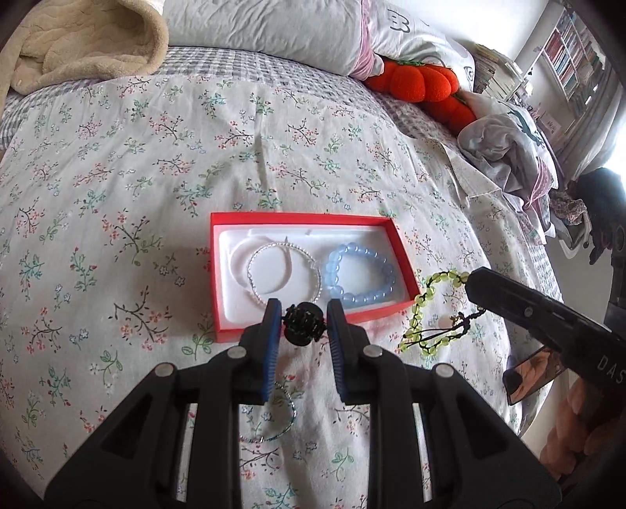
From the lens, the red box seen at (300,217) is about 20.7 centimeters away.
Along the camera's viewing axis, the bed seen at (156,165) is 25.5 centimeters out.
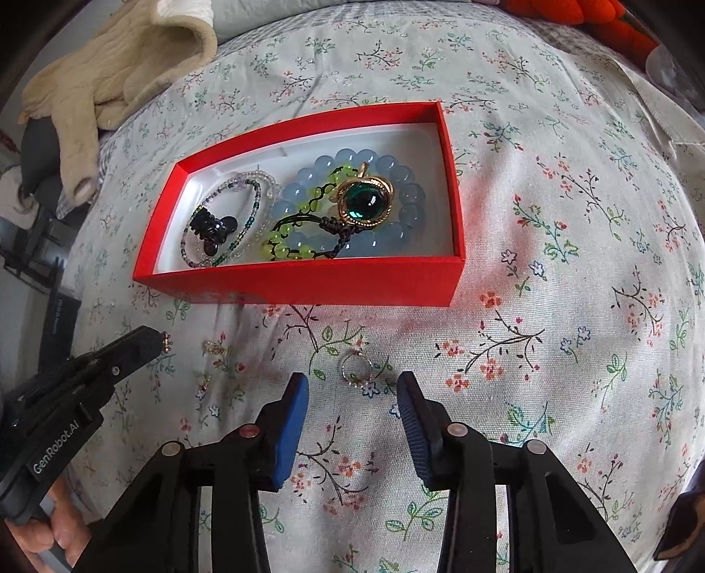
From the lens, the point at (165,420) is about 16.0 centimeters away.
Along the camera's viewing axis, the point at (221,126) is 26.0 centimeters out.
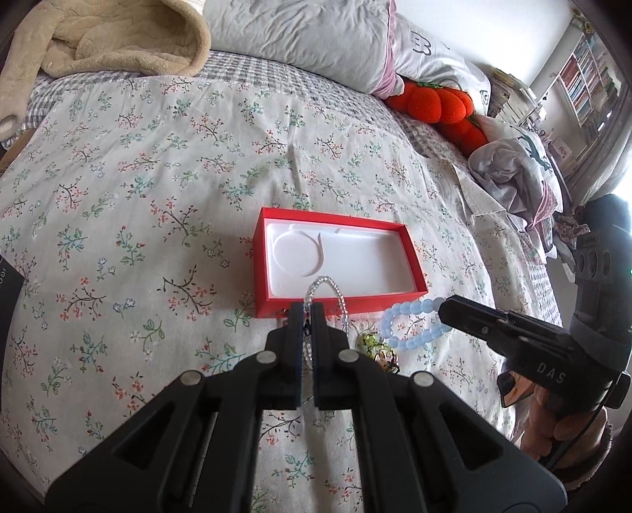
From the lens, the floral sheet seen at (138,166) is about 25.7 centimeters away.
Along the camera's viewing axis, the open red box seen at (339,262) is 25.1 centimeters out.
